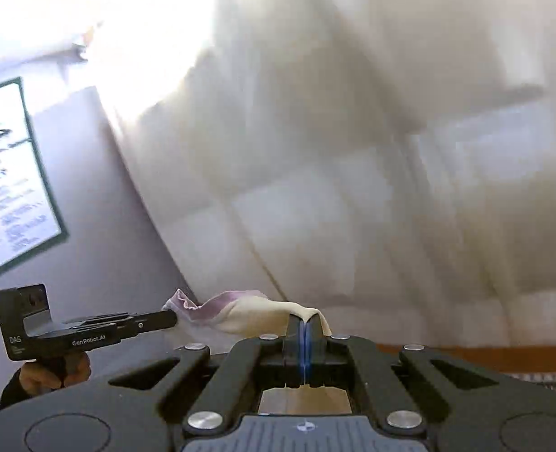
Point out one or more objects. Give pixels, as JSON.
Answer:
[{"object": "garment", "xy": [251, 311]}]

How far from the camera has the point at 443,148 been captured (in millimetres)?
522

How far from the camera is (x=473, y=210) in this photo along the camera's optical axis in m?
0.530

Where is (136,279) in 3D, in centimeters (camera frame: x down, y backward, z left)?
(19.6, -118.1, 53.6)

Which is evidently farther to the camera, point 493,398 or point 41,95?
point 41,95

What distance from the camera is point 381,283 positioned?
732 mm

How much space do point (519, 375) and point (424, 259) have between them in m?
0.314

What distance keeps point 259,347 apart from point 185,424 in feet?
0.133

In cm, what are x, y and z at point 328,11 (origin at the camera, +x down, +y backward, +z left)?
(-40.3, -53.2, -8.7)

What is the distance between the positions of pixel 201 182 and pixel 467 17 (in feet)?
2.659

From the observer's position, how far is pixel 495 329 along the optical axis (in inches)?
22.74

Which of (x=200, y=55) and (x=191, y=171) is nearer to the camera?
(x=200, y=55)

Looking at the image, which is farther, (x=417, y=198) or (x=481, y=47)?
(x=417, y=198)

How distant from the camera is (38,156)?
878 mm

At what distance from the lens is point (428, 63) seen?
46.9 cm

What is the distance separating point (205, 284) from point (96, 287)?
0.415 m

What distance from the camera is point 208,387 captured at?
6.6cm

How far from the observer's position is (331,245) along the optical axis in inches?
30.63
